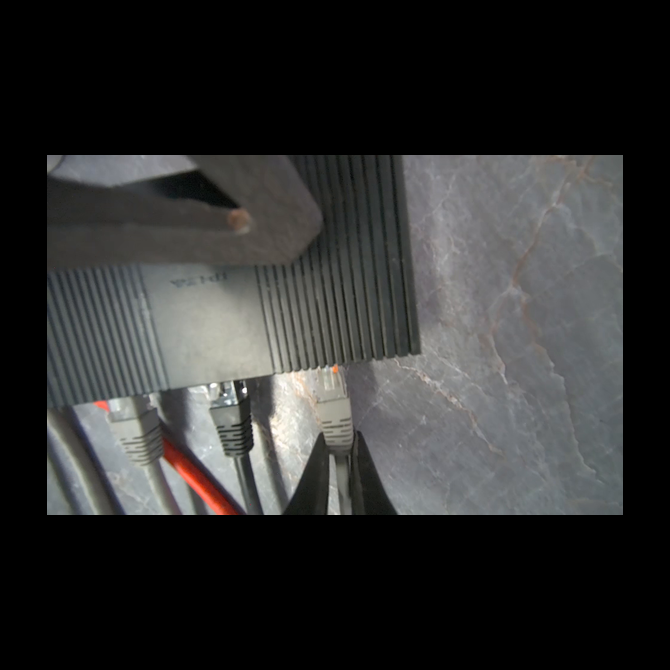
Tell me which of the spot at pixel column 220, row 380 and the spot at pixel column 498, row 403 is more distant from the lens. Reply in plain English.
the spot at pixel column 498, row 403

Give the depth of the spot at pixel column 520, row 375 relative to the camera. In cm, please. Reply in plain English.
Estimated at 9 centimetres.

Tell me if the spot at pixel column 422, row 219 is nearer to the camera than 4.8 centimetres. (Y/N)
N

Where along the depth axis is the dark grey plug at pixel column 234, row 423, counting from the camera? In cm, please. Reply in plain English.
Roughly 8 centimetres.

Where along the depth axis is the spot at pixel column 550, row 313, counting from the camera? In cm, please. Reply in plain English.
Around 9 centimetres.

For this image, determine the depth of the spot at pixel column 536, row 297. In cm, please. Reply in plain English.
Maybe 9 centimetres.

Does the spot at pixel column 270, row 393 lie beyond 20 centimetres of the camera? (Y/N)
N

